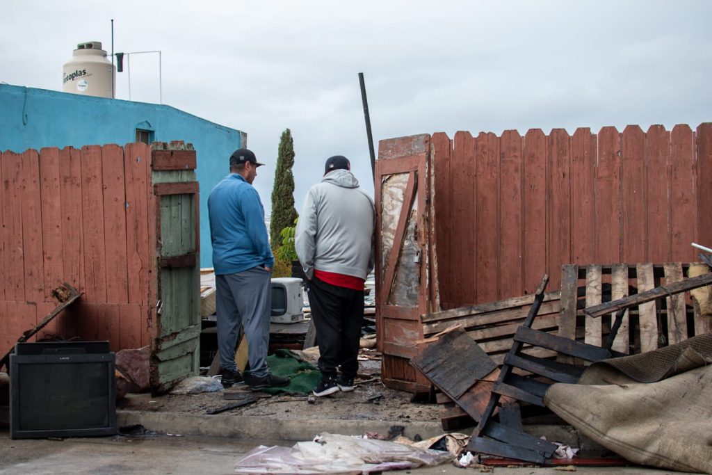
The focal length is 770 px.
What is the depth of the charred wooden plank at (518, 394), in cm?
543.4
